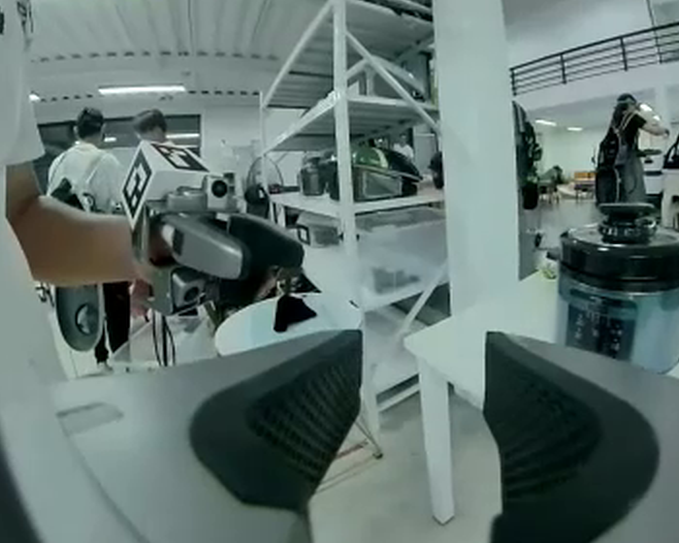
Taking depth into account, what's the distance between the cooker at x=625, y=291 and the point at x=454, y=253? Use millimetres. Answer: 930 millimetres.
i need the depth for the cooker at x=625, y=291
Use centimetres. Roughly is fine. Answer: 30 centimetres.
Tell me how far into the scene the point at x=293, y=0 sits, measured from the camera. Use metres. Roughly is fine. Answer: 1.88 metres.
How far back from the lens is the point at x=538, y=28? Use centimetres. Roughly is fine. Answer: 400 centimetres.
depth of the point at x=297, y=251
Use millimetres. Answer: 283 millimetres.
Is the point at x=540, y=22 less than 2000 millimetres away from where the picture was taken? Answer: No.
